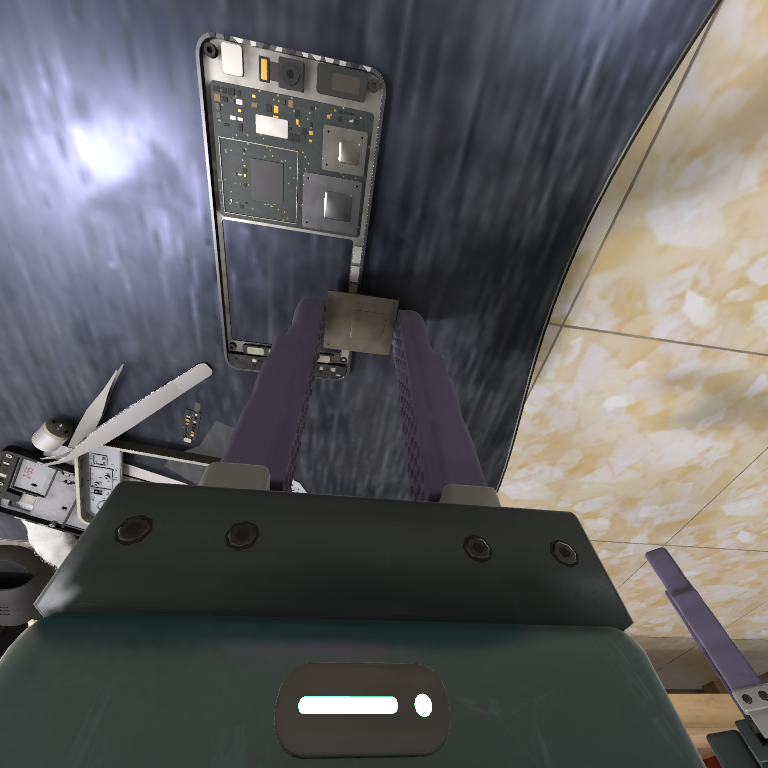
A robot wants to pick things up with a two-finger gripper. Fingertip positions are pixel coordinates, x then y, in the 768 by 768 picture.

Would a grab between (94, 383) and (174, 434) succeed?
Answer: Yes

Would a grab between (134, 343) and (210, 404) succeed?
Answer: No

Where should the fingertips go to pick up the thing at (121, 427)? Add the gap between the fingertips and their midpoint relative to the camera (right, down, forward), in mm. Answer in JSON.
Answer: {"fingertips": [[106, 393], [155, 430]], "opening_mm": 33, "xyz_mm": [-147, 17, 213]}

